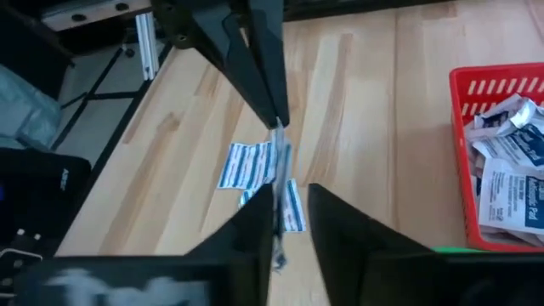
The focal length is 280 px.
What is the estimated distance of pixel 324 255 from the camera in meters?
0.086

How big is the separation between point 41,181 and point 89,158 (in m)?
1.070

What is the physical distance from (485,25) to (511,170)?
23.0 centimetres

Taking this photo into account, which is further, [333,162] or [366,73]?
[366,73]

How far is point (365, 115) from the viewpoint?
30.7 cm

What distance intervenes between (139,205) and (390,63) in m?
0.349

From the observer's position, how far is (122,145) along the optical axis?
0.397m

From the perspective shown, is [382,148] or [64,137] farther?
[64,137]

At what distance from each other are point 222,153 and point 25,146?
92.4 cm

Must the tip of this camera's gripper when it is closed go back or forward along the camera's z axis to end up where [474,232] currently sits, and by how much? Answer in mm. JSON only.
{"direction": "forward", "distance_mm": 61}

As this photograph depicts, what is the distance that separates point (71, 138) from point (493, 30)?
2290 mm

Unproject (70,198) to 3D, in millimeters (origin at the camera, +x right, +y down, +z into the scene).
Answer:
(-564, 133, 770)

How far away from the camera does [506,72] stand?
0.225 m

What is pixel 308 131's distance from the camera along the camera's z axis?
1.043 feet

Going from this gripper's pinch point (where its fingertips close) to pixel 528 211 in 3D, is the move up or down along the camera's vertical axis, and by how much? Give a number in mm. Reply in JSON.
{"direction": "down", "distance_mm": 19}

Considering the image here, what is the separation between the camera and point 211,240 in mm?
63

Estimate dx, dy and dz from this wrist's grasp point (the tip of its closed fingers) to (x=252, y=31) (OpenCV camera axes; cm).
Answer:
(-1.9, -7.2, 1.4)

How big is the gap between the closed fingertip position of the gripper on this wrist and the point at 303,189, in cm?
17.4

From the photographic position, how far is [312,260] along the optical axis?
243 mm

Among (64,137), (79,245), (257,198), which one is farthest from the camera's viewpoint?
(64,137)

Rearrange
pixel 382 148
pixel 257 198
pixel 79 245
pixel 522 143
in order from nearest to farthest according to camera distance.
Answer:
1. pixel 257 198
2. pixel 522 143
3. pixel 382 148
4. pixel 79 245

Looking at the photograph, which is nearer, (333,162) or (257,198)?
(257,198)

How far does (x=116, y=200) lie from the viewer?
346 mm

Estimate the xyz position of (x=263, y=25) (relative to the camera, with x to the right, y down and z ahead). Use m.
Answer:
(-0.003, -0.054, 0.119)

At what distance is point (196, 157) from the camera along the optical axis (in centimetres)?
34.5

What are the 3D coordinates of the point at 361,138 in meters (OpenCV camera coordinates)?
(0.096, -0.013, 0.292)

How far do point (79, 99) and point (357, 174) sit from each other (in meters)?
2.498
